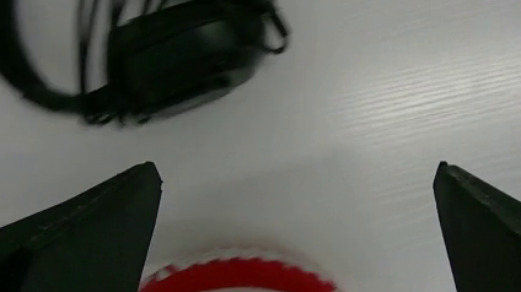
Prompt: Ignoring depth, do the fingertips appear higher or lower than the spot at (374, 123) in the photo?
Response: lower

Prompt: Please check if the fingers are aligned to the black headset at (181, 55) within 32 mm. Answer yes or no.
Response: no

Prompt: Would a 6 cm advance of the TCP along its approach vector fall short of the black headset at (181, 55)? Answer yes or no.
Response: yes

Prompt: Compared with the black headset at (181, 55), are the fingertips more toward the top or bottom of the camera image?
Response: bottom

